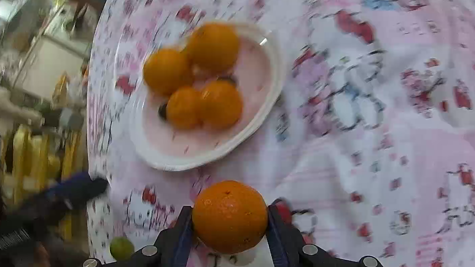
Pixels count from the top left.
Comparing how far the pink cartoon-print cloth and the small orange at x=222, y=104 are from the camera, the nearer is the pink cartoon-print cloth.
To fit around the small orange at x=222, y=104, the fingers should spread 3.9 cm.
